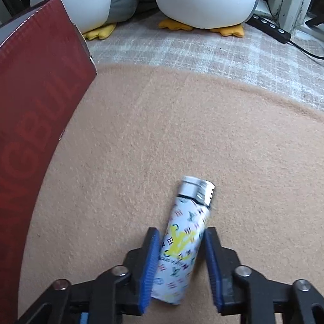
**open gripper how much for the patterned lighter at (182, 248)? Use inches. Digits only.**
0.9

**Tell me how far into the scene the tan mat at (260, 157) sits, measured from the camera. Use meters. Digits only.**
0.140

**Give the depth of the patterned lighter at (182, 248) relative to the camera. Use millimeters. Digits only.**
114

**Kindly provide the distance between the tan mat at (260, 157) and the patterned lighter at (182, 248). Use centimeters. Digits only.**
8.6

